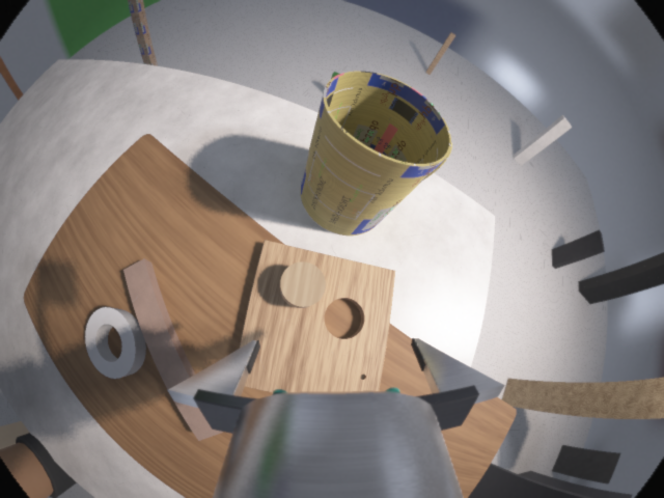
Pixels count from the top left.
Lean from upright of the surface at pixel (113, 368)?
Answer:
About 90 deg.
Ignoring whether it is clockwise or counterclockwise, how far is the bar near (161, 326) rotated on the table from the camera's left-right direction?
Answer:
About 61 deg.
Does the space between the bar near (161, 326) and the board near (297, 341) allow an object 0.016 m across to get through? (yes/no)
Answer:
Yes.
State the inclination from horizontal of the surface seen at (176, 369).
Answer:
About 0 deg.
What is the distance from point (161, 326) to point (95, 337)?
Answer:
About 0.072 m.
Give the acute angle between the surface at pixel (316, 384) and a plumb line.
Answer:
About 90 deg.
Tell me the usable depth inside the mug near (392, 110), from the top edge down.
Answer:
About 0.109 m.
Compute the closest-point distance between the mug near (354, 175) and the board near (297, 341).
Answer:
About 0.025 m.
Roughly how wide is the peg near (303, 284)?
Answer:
About 0.033 m.
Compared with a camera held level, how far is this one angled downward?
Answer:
About 68 deg.
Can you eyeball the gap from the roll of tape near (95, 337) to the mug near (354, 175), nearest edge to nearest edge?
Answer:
About 0.186 m.
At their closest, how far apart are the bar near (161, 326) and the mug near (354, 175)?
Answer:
About 0.152 m.
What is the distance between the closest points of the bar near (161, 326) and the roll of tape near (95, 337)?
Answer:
About 0.007 m.
